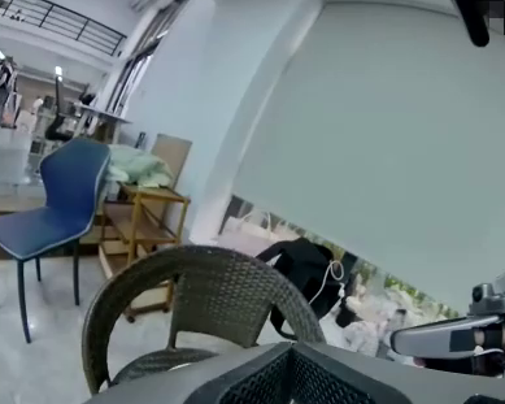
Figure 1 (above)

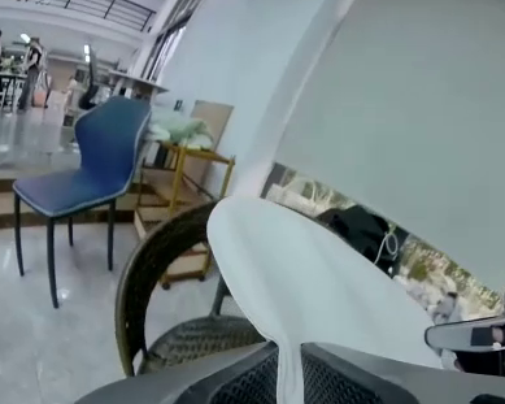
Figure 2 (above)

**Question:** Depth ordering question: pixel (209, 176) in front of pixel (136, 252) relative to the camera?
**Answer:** no

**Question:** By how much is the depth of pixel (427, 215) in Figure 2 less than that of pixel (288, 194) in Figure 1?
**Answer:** 46 cm

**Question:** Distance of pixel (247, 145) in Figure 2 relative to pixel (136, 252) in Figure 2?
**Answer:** around 100 cm

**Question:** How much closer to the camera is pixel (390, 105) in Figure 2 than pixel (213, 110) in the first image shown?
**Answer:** 52 cm

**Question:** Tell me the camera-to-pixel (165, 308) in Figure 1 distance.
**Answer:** around 96 cm

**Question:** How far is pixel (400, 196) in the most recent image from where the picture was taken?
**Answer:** around 75 cm

